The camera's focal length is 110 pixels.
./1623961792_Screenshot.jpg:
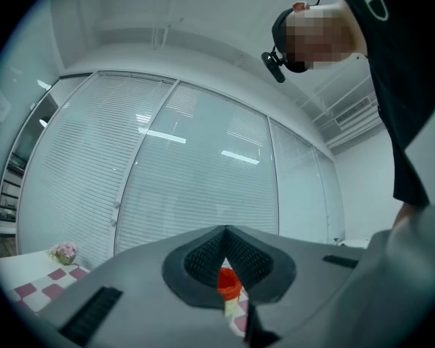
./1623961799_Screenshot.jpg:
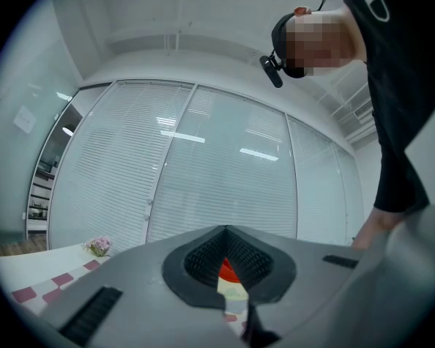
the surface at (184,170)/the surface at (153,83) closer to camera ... The surface at (184,170)
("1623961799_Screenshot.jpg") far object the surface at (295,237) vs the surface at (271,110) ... The surface at (271,110)
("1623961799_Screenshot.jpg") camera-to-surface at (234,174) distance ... 78.4 cm
